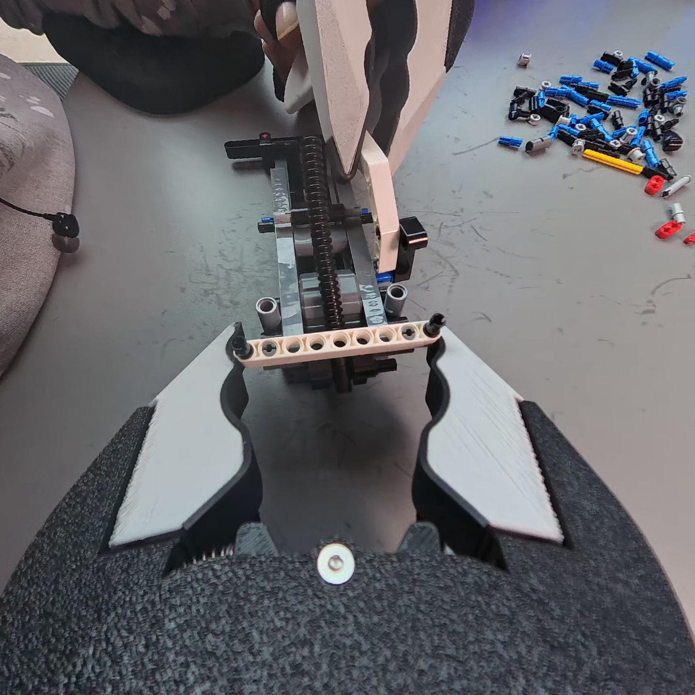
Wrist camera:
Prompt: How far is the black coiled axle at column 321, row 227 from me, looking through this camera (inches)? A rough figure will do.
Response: 5in.

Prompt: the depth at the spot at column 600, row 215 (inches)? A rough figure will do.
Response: 9in.

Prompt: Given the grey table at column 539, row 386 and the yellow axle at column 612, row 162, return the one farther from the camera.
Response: The yellow axle.

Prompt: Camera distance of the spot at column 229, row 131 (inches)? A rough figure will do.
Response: 10in.

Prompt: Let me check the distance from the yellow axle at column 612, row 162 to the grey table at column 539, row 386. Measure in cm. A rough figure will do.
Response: 19cm.

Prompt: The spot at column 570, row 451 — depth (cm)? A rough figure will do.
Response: 8cm.

